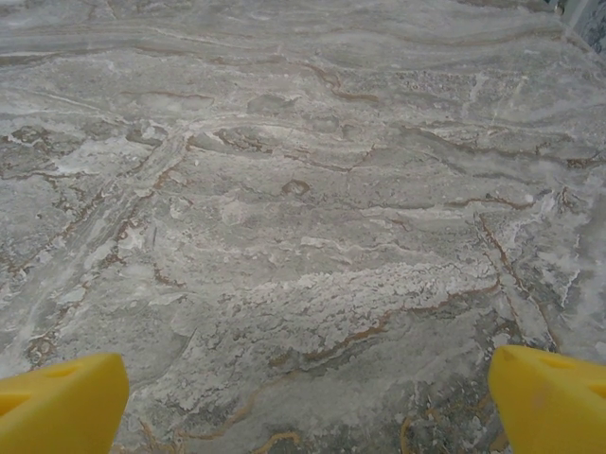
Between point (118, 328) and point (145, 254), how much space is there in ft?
0.121

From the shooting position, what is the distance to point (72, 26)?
318 millimetres

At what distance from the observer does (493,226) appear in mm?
184

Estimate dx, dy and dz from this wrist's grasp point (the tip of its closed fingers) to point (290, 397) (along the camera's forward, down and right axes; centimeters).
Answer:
(4.5, 2.9, -0.6)

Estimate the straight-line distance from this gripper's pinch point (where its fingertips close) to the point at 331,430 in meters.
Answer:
0.055

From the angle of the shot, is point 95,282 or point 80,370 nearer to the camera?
point 80,370

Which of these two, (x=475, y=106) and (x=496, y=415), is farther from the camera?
(x=475, y=106)

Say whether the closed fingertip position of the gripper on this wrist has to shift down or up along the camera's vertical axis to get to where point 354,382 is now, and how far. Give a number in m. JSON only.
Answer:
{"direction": "down", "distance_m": 0.024}

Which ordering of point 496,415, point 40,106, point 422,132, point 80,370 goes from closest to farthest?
1. point 80,370
2. point 496,415
3. point 422,132
4. point 40,106

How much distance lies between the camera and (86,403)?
7.8cm

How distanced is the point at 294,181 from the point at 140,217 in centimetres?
8.3

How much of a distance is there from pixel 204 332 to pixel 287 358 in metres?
0.036

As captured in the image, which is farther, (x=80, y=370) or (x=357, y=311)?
(x=357, y=311)

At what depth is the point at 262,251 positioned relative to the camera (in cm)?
17.8

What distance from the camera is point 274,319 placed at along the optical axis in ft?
0.517

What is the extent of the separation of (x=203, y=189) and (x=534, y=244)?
171 mm

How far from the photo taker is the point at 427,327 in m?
0.154

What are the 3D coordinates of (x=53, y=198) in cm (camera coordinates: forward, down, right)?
(20.0, -1.6, -13.7)

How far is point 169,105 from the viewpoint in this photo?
24.8 centimetres

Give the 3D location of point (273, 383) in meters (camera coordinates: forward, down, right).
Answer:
(0.142, 0.060, -0.012)

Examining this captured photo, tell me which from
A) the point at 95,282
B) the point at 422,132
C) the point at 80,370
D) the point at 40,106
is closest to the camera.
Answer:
the point at 80,370

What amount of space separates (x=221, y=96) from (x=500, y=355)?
0.753ft

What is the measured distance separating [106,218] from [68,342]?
0.214 feet

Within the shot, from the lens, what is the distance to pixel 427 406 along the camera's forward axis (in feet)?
0.447

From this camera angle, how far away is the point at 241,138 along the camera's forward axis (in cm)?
22.7

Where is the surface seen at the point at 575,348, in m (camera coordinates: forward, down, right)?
(0.148, 0.049, 0.110)

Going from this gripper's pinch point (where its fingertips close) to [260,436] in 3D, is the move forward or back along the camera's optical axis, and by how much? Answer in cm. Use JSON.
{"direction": "forward", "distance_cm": 3.8}
